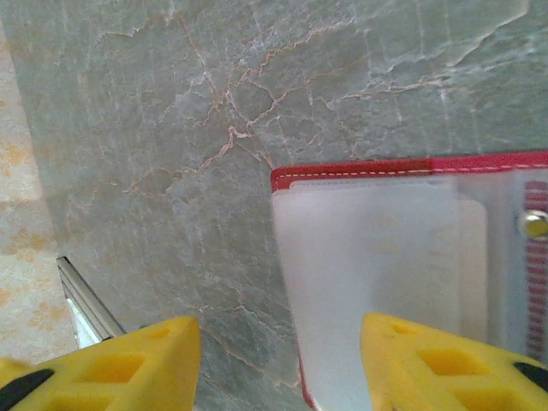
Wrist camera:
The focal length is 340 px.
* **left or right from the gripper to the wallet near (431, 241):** right
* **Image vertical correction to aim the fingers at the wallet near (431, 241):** up
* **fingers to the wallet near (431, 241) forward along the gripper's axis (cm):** 0.9
